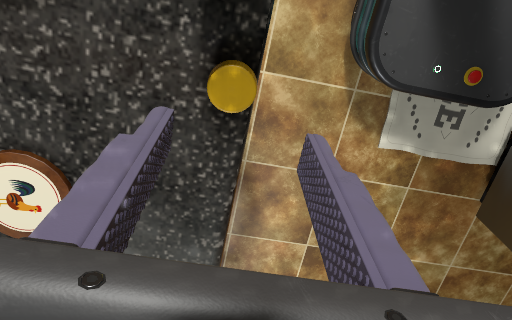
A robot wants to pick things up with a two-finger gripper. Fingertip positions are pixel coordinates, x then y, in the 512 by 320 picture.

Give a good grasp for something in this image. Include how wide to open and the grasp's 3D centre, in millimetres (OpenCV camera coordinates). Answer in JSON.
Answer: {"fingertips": [[471, 88], [476, 64]], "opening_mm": 60, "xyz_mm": [554, -212, 961]}

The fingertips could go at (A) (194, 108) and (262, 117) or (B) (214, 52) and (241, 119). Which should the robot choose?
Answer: B

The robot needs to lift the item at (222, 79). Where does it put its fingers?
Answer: [[195, 80], [270, 89]]

